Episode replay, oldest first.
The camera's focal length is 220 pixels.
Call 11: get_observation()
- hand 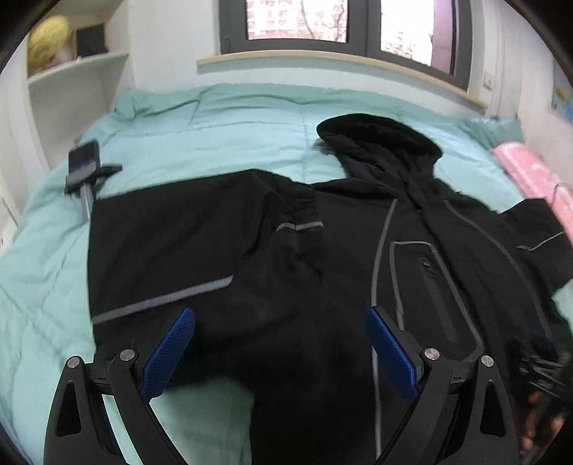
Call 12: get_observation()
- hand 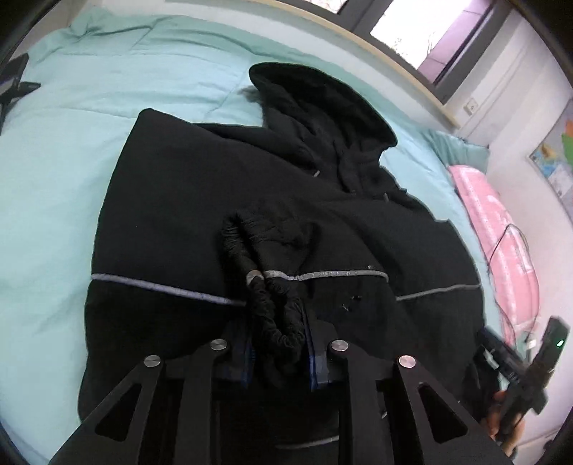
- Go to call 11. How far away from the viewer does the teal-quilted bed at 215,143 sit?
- The camera is 44.8 centimetres from the teal-quilted bed at 215,143.
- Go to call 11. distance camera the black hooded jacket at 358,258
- Estimated at 22.6 centimetres.
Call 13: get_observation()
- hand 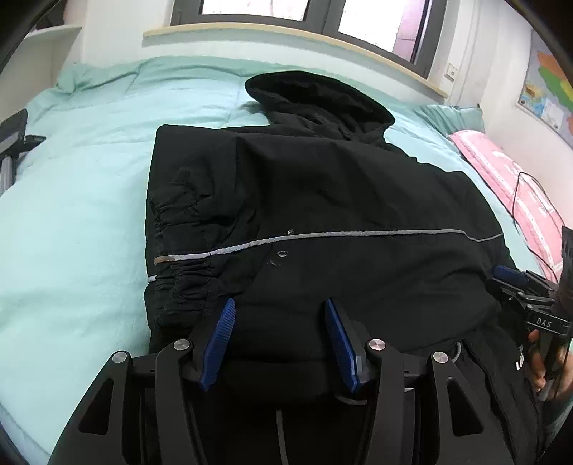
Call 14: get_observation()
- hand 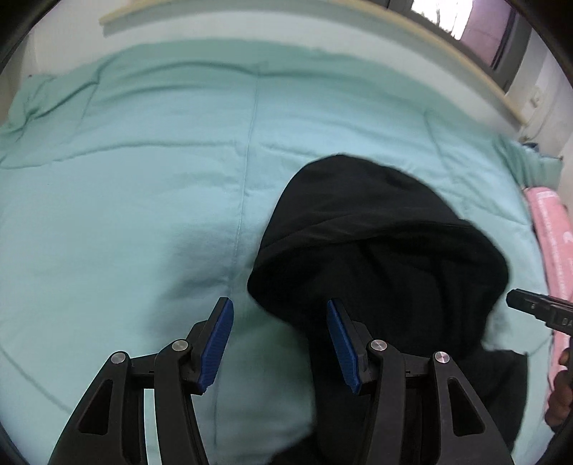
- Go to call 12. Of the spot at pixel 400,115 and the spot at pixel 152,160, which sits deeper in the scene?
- The spot at pixel 400,115 lies farther out.
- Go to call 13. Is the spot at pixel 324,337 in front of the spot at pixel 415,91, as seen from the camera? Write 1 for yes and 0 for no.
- 1
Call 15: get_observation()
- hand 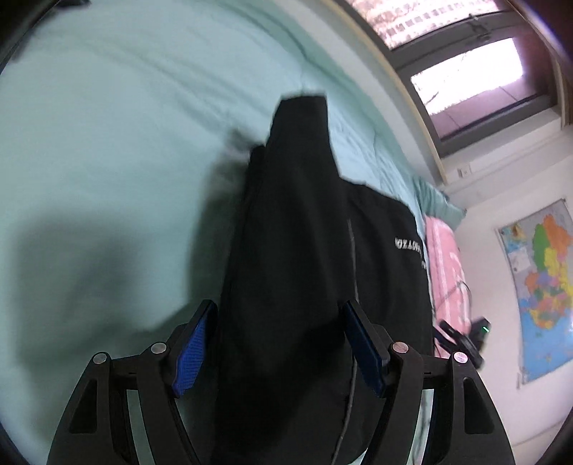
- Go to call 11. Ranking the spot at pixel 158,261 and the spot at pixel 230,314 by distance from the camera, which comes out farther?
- The spot at pixel 158,261, it's more distant.
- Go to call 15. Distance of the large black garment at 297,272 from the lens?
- 11.1 centimetres or so.
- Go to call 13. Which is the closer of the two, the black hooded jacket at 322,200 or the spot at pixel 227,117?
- It looks like the black hooded jacket at 322,200 is nearer.
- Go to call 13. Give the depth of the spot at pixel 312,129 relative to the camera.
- 25.8 centimetres or so.
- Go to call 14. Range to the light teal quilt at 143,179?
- Close to 19.0 centimetres.
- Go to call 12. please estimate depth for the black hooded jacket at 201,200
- It's about 13.2 centimetres away.
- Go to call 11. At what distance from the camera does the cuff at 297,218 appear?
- About 17.7 centimetres.
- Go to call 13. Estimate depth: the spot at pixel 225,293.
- It's roughly 11.3 centimetres from the lens.
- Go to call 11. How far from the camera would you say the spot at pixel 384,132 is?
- Estimated at 39.0 centimetres.
